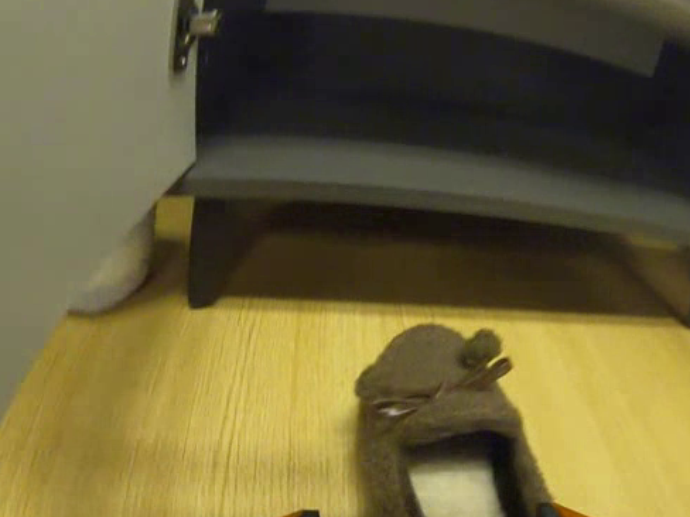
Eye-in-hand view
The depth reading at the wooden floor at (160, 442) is 248 millimeters.
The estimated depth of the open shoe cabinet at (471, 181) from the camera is 306 millimeters.
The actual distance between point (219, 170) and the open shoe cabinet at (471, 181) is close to 172 millimeters.
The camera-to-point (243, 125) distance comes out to 377 millimeters.
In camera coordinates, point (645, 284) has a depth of 455 millimeters.
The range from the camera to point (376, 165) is 313 millimeters.
